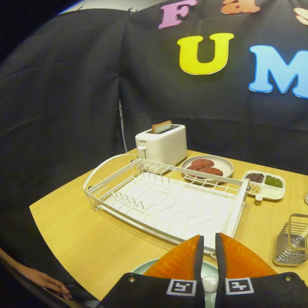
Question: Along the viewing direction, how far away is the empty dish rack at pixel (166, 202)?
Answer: About 459 millimeters.

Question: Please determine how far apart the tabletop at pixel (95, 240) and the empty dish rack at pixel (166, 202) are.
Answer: About 242 millimeters.

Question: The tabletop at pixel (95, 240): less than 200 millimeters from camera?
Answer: Nope.

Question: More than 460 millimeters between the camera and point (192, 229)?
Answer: Nope.

